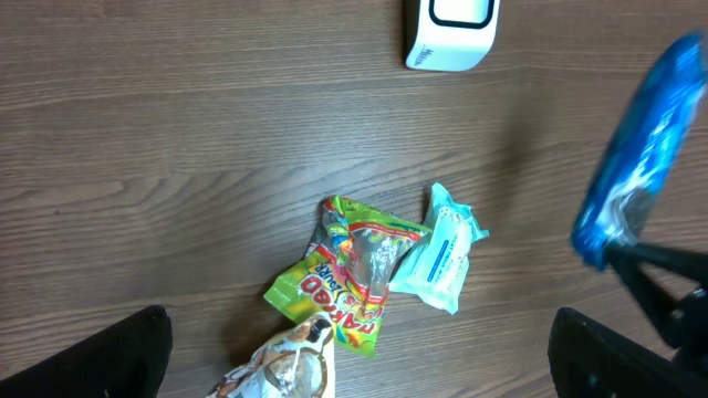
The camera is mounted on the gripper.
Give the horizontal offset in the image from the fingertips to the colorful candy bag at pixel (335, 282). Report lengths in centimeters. left by 2.1 centimeters
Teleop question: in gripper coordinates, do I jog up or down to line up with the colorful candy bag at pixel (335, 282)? down
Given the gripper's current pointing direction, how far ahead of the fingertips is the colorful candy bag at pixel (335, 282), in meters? ~0.222 meters
